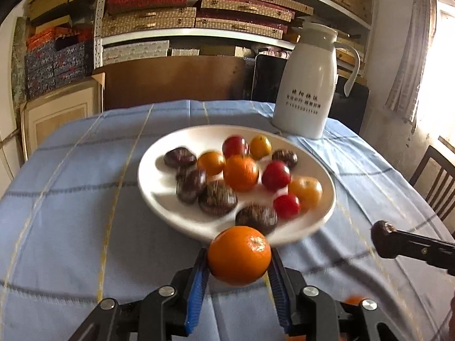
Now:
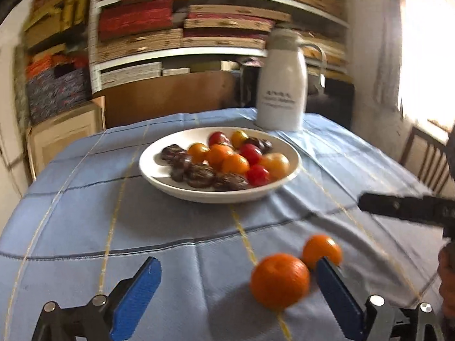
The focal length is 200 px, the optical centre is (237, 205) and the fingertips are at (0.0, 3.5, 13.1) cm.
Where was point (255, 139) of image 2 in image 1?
[282, 153]
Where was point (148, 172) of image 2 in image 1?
[148, 187]
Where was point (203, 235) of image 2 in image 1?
[221, 286]
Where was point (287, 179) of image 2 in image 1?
[325, 219]
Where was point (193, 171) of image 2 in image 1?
[209, 195]
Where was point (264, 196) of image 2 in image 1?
[297, 239]
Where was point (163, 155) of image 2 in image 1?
[167, 158]
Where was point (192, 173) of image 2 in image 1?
[207, 198]
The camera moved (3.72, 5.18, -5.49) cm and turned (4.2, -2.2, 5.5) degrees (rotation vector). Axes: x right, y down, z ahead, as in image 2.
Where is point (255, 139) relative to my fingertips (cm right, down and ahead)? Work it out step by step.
Match in image 1: (282, 153)
Lens distortion: small
With the camera's turn undone = (282, 153) rotated by (-4.2, 2.2, -5.5) degrees = (285, 164)
Disparity in x = 285 - 255 = 30 px
Pixels from centre = 285 - 237 = 48 px
Depth = (focal length * move right - pixels from centre * move ahead) / disparity = (200 * 3.72 - 48 * (-5.49)) / 30 = (744 - (-263.52)) / 30 = 1007.52 / 30 = 33.6 cm
Right of the camera ~ 3.1 cm
Down from the camera ~ -11.5 cm
From the fingertips = (right, down, depth) - fingertips = (3.1, -11.5, 33.6) - (0.0, 3.5, 13.1) = (3.1, -15.0, 20.5) cm
Between the fingers? no
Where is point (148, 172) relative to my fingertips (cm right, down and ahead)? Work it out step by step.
Match in image 1: (148, 187)
Lens distortion: small
With the camera's turn undone = (148, 187) rotated by (-4.2, 2.2, -5.5) degrees = (157, 210)
Disparity in y = 210 - 172 = 38 px
Pixels from centre = 210 - 205 = 5 px
Depth = (focal length * move down - pixels from centre * move ahead) / disparity = (200 * 5.18 - 5 * (-5.49)) / 38 = (1036 - (-27.45)) / 38 = 1063.45 / 38 = 28.0 cm
Right of the camera ~ -13.6 cm
Down from the camera ~ -4.9 cm
From the fingertips = (right, down, depth) - fingertips = (-13.6, -4.9, 28.0) - (0.0, 3.5, 13.1) = (-13.6, -8.4, 14.9) cm
Between the fingers? no
